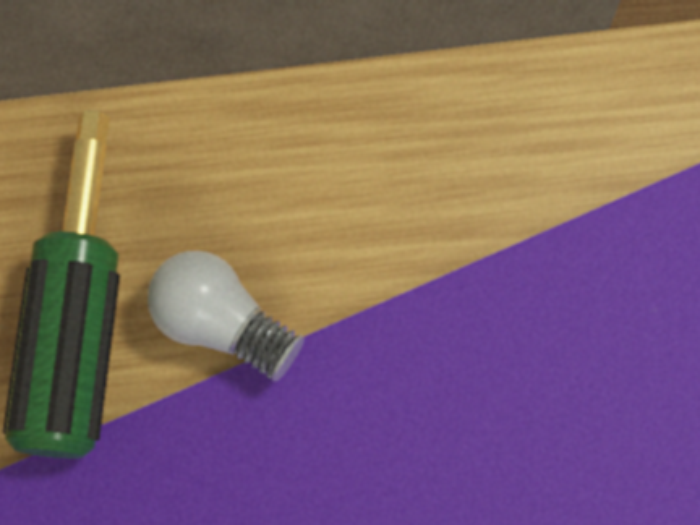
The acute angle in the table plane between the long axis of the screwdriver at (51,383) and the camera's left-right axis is 85 degrees.
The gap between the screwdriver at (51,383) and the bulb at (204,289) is 9 mm.
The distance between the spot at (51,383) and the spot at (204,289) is 53 mm.
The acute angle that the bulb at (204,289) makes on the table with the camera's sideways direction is 34 degrees.
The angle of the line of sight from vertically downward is 15 degrees.
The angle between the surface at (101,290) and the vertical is 38 degrees.
